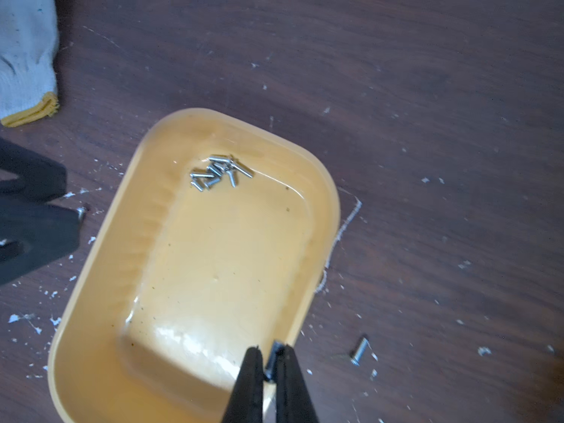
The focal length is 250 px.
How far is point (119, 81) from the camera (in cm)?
27.8
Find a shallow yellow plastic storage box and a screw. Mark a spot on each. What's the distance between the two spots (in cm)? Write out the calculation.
Shallow yellow plastic storage box: at (202, 272), depth ~ 25.0 cm
Screw: at (356, 354), depth ~ 22.8 cm
Gap across the image ~ 15.7 cm
Depth gap = 25.0 - 22.8 = 2.2 cm
Straight-line distance = sqrt(gap across the image**2 + depth gap**2) = sqrt(15.7**2 + 2.2**2) = 15.9 cm
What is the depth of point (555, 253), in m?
0.224
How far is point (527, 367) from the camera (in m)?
0.218
